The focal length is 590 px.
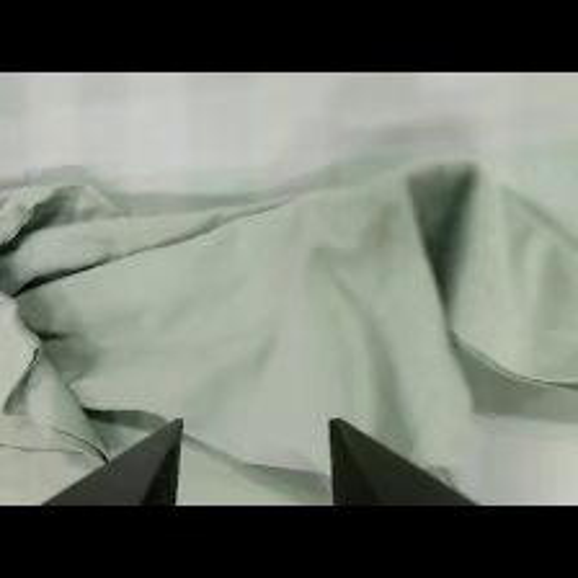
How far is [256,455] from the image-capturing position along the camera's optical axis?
31.6 cm

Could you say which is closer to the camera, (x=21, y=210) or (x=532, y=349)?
(x=532, y=349)

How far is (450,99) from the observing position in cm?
24.1

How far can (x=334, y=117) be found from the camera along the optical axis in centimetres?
26.7

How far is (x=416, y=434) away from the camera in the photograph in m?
0.275

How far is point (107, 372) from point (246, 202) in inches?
5.31

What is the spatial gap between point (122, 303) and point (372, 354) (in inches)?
5.75

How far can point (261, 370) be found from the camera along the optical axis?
12.08 inches

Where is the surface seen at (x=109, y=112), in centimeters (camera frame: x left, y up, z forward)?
(7.9, 11.6, 32.9)

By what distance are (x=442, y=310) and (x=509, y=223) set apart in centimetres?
4.6

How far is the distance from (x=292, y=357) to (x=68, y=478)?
178 millimetres

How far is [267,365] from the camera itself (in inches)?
12.03

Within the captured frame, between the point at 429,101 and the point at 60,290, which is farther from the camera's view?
the point at 60,290

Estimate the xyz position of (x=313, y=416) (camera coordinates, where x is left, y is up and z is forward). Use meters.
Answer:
(-0.031, -0.048, 0.297)

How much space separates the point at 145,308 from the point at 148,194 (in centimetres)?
6.4

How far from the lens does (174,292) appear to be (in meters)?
0.320

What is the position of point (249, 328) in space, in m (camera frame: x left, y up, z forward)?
(0.001, -0.004, 0.306)

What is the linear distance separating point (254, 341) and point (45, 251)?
0.144m

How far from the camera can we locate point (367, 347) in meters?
0.280

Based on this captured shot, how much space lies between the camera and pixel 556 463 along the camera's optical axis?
0.249 m
